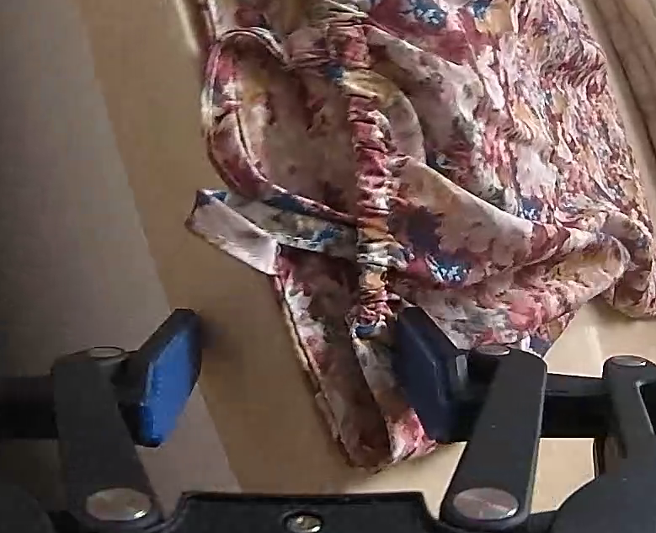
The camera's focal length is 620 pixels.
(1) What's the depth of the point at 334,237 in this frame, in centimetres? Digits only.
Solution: 13.5
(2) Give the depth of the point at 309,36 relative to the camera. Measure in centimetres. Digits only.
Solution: 14.8
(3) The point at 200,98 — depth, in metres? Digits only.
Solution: 0.144
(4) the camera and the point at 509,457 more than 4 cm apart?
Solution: yes
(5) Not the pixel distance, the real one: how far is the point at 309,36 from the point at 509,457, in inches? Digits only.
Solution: 4.5
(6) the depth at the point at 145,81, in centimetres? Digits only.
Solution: 15.3
